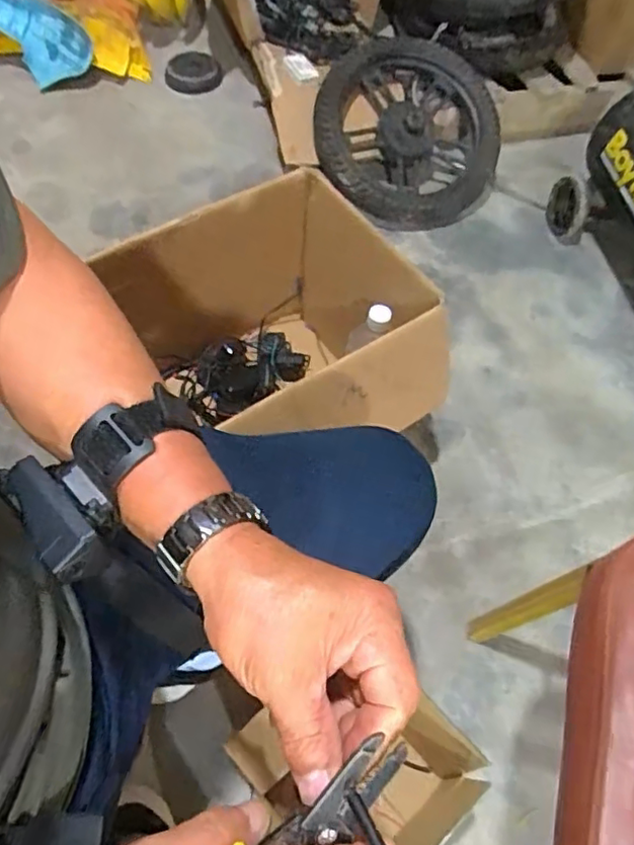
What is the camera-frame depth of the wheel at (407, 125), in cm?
128.3
